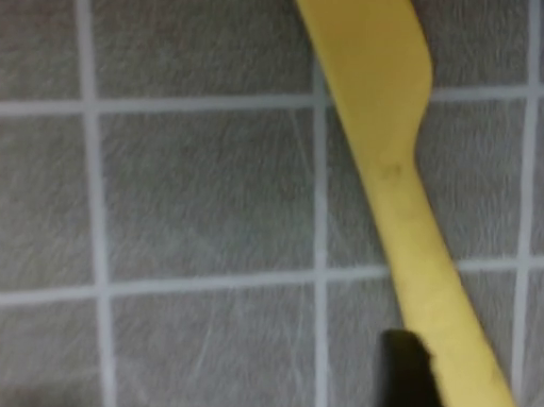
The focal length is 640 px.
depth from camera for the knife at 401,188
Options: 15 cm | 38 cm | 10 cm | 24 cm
15 cm
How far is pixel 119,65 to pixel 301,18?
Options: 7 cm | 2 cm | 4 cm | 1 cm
4 cm
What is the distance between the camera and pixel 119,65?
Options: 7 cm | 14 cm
14 cm
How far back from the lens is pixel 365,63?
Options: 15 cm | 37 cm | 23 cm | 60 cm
15 cm
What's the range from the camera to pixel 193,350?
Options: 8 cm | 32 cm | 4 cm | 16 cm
16 cm
